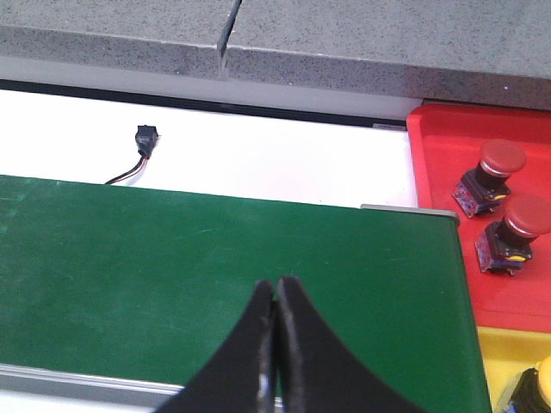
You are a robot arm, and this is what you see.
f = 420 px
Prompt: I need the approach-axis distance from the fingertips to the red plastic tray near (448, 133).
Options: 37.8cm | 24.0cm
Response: 37.8cm

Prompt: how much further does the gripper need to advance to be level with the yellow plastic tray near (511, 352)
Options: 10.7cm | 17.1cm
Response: 17.1cm

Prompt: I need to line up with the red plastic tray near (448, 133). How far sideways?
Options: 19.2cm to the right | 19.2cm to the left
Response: 19.2cm to the right

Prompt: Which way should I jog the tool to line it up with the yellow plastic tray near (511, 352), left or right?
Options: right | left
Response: right

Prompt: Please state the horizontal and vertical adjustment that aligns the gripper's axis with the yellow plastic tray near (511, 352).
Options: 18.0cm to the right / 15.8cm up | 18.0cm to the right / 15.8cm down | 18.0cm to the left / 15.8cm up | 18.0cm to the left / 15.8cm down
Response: 18.0cm to the right / 15.8cm down

